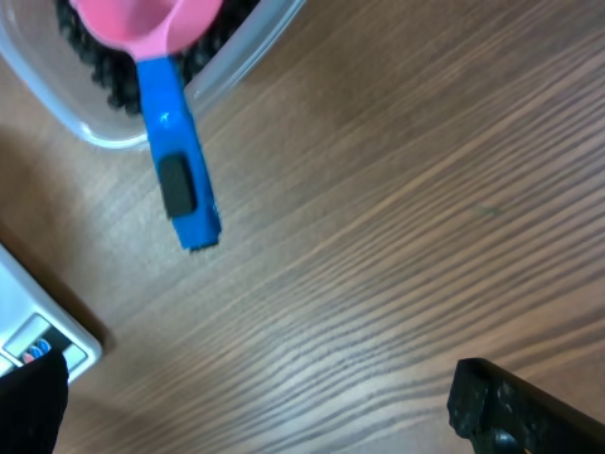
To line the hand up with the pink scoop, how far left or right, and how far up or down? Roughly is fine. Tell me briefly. Roughly 51 mm to the left and 76 mm up.
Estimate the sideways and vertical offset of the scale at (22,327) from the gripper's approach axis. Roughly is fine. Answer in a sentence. It's 201 mm to the left and 142 mm down in the gripper's frame.
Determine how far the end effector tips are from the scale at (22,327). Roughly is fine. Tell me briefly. The fingertips are 313 mm from the scale.
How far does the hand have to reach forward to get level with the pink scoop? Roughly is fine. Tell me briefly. Around 127 mm to go.
